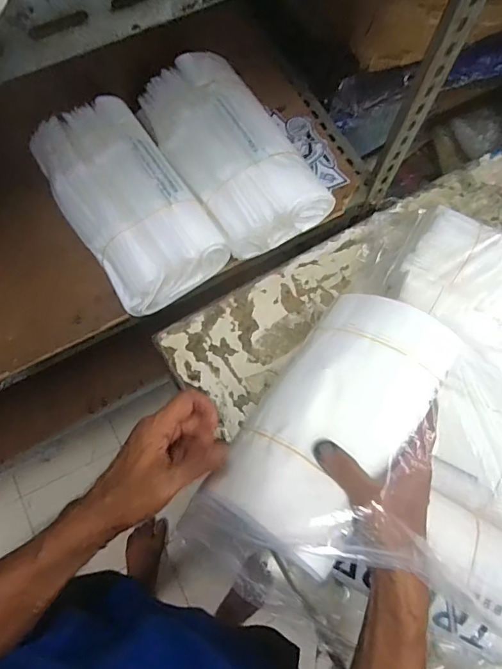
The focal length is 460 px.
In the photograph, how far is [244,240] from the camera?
55.6 centimetres

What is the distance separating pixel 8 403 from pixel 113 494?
667 mm

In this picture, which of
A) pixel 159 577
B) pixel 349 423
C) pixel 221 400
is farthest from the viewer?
pixel 159 577

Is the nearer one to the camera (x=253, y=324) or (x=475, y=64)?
(x=253, y=324)

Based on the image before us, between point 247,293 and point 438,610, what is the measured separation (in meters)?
0.42

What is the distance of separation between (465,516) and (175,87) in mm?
602

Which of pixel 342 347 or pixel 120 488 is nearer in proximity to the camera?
pixel 120 488

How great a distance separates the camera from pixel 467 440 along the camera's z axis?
19.73 inches

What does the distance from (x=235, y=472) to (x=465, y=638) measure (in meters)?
0.28

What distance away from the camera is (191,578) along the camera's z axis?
47.47 inches

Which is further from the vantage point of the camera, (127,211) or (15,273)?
(15,273)

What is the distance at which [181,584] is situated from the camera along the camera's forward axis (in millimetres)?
1201

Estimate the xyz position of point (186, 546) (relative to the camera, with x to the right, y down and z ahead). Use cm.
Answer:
(-17.4, 56.7, 123.9)

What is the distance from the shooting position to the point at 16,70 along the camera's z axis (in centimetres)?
26.7

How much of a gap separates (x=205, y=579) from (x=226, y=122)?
110.1 cm

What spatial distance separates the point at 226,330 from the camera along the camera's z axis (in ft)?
2.08

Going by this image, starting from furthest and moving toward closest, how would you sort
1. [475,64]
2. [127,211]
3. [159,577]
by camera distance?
[159,577]
[475,64]
[127,211]

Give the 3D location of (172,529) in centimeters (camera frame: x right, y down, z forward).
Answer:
(-21.2, 52.6, 125.2)

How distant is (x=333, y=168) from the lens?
26.31 inches

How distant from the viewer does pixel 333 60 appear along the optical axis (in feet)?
2.30

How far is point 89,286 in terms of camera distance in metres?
0.60

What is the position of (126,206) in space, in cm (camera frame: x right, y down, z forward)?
(-14.4, -14.8, 53.8)

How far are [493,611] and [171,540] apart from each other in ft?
3.17
